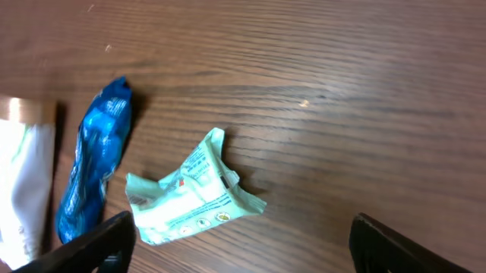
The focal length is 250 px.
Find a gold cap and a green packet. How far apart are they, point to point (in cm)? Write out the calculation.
Gold cap: at (20, 110), depth ≈ 25.0 cm
Green packet: at (196, 199), depth ≈ 19.1 cm
Gap across the image ≈ 20.5 cm
Depth gap = 25.0 − 19.1 = 5.9 cm
Total distance = √(gap across the image² + depth gap²) = √(20.5² + 5.9²) = 21.3 cm
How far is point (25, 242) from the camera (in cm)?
27.1
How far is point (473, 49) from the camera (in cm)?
17.4
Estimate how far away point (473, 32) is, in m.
0.17
